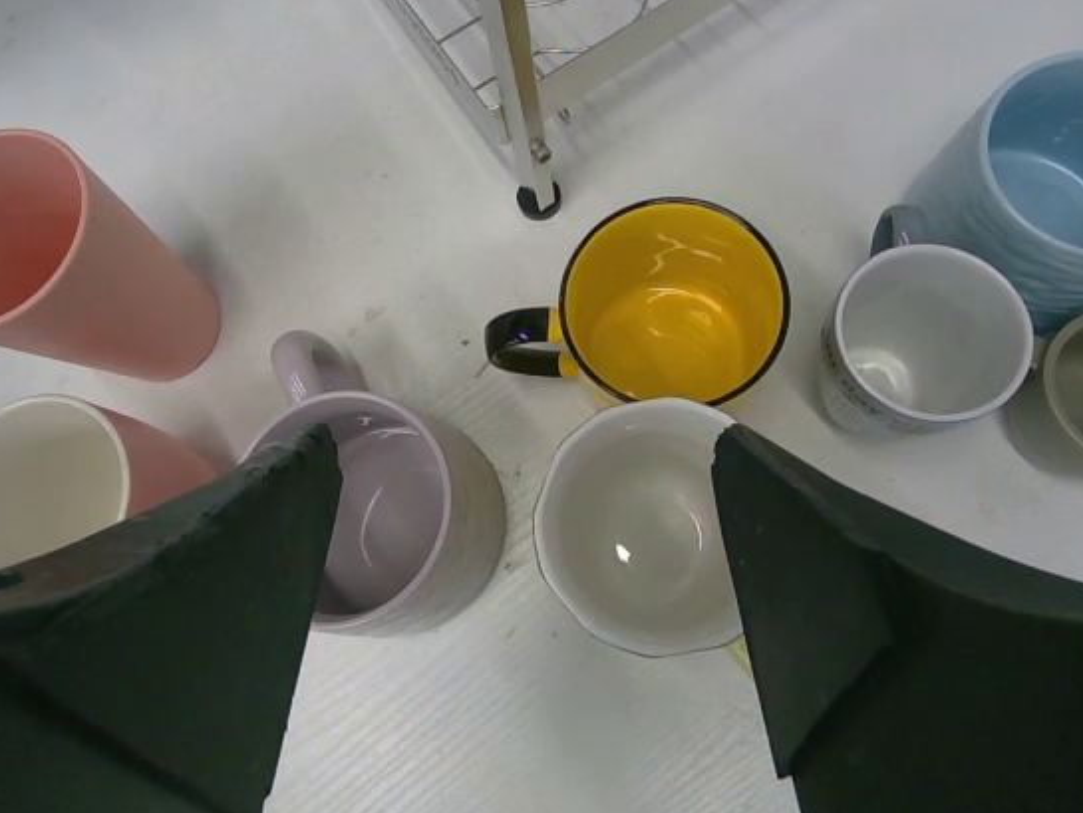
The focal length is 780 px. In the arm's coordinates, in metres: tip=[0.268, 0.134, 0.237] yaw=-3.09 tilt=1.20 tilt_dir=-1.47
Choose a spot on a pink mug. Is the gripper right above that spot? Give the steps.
Pink mug: pixel (20, 255)
Where the gripper would land: (575, 510)
Offset right in the image ≈ -0.254 m
Offset up in the image ≈ 0.118 m
Image right, in the arm's axes = (cos(yaw), sin(yaw)) = (cos(-3.09), sin(-3.09)) = (-0.999, -0.052)
Image up, in the arm's axes = (-sin(yaw), cos(yaw)) = (0.052, -0.999)
Move = offset right × image right + offset up × image up = -0.254 × (-0.999, -0.052) + 0.118 × (0.052, -0.999) = (0.260, -0.105) m
New position = tip + move = (0.268, 0.134) + (0.260, -0.105) = (0.528, 0.029) m
Distance to move = √(0.260² + (-0.105)²) = 0.280 m
Lined up (within 0.02 m)? 0.280 ≥ 0.02, so no
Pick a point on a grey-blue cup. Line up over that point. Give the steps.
Grey-blue cup: pixel (1050, 185)
Where the gripper would land: (575, 510)
Offset right in the image ≈ 0.225 m
Offset up in the image ≈ 0.160 m
Image right, in the arm's axes = (cos(yaw), sin(yaw)) = (cos(-3.09), sin(-3.09)) = (-0.999, -0.052)
Image up, in the arm's axes = (-sin(yaw), cos(yaw)) = (0.052, -0.999)
Move = offset right × image right + offset up × image up = 0.225 × (-0.999, -0.052) + 0.160 × (0.052, -0.999) = (-0.216, -0.172) m
New position = tip + move = (0.268, 0.134) + (-0.216, -0.172) = (0.052, -0.038) m
Distance to move = √((-0.216)² + (-0.172)²) = 0.276 m
Lined up before moving (within 0.02 m)? 0.276 ≥ 0.02, so no
